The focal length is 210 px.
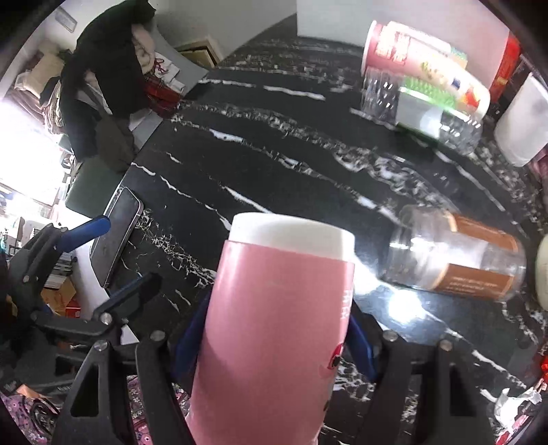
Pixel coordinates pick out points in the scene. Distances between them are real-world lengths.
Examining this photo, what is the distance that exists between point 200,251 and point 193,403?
14.9cm

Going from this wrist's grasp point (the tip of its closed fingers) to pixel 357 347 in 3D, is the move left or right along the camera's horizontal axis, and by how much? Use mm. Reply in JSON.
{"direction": "right", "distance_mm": 38}

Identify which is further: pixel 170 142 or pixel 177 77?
pixel 177 77

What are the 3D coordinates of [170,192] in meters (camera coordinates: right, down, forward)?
(-0.127, -0.056, 0.238)

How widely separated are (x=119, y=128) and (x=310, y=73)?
750mm

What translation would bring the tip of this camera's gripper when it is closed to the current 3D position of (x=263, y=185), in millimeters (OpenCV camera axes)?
(-9, -87, 75)

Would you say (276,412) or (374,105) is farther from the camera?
(374,105)

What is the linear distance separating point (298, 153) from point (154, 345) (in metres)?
0.202

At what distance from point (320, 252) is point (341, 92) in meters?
0.239

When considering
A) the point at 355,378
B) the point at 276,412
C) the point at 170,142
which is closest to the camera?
the point at 276,412

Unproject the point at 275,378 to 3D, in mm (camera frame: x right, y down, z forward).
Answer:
(1, 57, 71)

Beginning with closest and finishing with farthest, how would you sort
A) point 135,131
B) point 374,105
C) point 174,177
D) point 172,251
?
point 374,105 → point 172,251 → point 174,177 → point 135,131

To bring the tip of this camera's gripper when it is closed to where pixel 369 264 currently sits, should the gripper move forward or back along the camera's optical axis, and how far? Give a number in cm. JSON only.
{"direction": "forward", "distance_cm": 3.4}

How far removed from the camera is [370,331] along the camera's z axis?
0.081m

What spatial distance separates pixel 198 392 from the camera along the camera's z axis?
0.263 feet

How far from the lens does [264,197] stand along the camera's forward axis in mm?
201

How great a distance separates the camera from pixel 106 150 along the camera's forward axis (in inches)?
24.93

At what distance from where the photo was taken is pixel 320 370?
7.7 centimetres

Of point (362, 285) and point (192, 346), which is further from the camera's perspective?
point (362, 285)

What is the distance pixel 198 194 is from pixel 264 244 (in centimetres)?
17.1

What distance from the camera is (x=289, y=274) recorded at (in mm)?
78

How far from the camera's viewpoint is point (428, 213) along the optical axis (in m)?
0.107

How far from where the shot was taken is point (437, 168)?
16.1 centimetres

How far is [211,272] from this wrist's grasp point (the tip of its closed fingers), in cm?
9.2

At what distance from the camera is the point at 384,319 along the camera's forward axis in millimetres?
149

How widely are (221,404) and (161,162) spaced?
0.965 feet

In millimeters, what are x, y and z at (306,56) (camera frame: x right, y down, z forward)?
(55, -290, 244)
